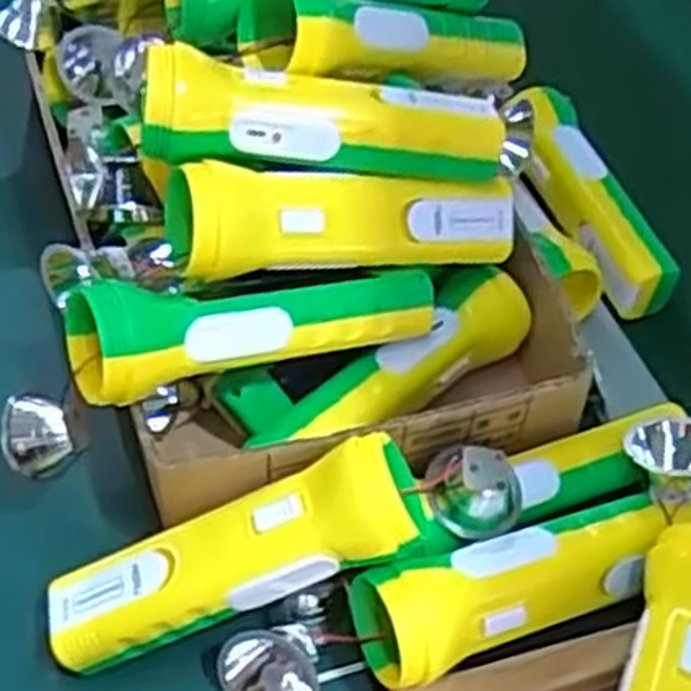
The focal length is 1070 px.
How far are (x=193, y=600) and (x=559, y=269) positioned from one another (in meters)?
0.268

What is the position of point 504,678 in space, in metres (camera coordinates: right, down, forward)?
(0.067, 0.140, 0.448)

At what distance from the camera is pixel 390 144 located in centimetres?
48.6

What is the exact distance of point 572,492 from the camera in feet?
1.617

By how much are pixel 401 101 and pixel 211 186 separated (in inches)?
3.80

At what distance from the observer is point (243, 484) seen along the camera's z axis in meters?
0.453

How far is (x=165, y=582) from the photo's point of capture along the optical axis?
448mm

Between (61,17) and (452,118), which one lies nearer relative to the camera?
(452,118)

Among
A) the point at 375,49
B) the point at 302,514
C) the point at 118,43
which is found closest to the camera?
the point at 302,514

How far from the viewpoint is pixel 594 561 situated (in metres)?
0.461

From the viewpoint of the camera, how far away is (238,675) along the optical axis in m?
0.443

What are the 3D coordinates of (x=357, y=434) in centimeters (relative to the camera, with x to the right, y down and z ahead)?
(0.5, 3.8, 45.2)

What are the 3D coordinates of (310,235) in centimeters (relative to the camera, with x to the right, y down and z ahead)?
(-1.6, -4.9, 48.1)

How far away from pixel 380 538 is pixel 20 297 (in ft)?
0.951

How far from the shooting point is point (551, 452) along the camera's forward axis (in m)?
0.506

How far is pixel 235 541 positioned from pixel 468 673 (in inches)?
4.46

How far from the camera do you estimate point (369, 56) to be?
0.529m

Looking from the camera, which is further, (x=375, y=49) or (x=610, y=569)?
(x=375, y=49)

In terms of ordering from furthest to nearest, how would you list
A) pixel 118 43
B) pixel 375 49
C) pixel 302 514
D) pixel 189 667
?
pixel 118 43 → pixel 375 49 → pixel 189 667 → pixel 302 514

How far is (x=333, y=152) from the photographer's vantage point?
1.582 feet

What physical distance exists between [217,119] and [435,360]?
157 millimetres

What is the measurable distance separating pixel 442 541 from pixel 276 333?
11.6 centimetres
